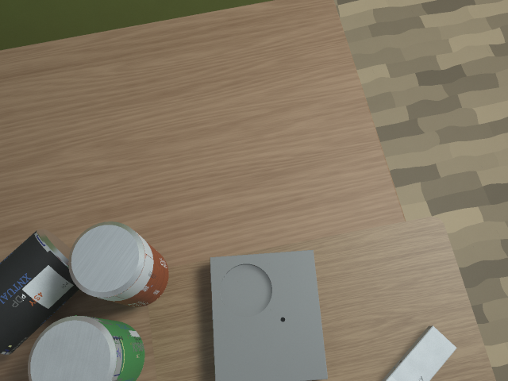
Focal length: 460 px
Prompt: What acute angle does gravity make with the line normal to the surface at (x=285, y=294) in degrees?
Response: 0

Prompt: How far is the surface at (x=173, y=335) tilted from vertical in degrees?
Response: 90

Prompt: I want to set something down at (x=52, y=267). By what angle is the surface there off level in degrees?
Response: 26

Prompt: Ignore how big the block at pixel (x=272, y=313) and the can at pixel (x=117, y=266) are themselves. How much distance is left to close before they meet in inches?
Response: 1.9

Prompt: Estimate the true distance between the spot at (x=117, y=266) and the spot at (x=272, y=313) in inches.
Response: 6.6

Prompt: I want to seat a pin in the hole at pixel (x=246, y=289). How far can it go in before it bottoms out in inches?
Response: 0.2

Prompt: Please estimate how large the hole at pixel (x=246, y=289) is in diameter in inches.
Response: 2.1

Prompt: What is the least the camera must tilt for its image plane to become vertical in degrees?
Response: 72

